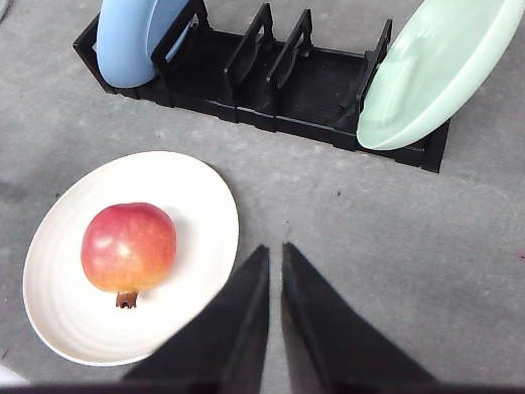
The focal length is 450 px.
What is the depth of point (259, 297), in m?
0.09
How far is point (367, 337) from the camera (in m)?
0.08
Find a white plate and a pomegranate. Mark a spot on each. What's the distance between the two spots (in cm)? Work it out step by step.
White plate: pixel (195, 197), depth ≈ 45.2 cm
Pomegranate: pixel (129, 246), depth ≈ 35.6 cm
Gap across the image ≈ 4.5 cm
Depth gap = 45.2 - 35.6 = 9.6 cm
Distance = √(gap across the image² + depth gap²) = √(4.5² + 9.6²) = 10.6 cm
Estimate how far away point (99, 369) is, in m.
0.38
